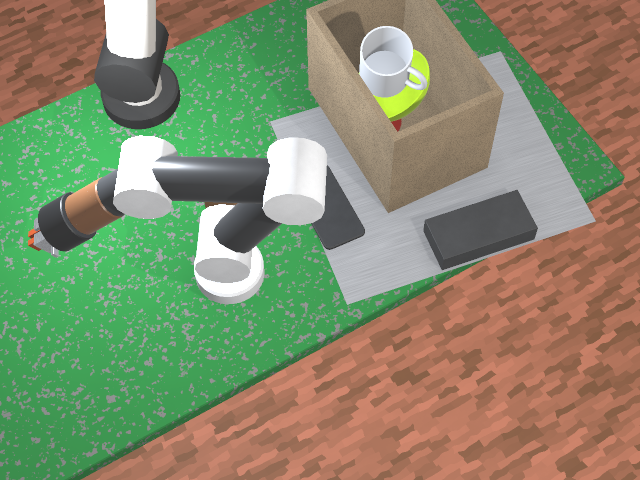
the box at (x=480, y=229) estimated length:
0.6 feet
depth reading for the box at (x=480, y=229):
6.3 feet
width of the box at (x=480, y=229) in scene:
0.3 feet
